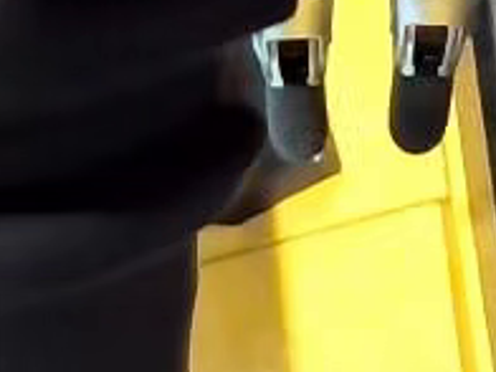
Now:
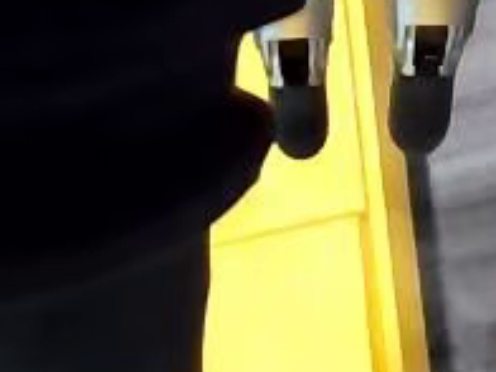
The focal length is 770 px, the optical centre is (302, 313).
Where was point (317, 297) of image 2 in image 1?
[403, 282]
